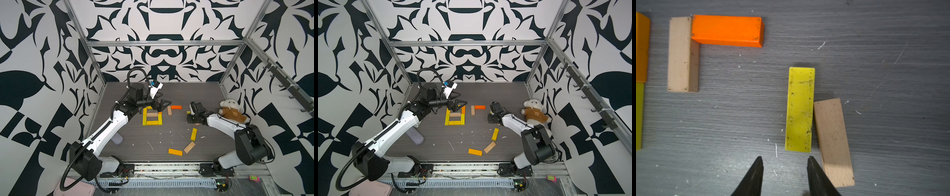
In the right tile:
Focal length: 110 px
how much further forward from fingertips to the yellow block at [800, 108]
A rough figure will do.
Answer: Close to 4 cm.
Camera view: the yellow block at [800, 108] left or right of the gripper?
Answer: Right for the yellow block at [800, 108].
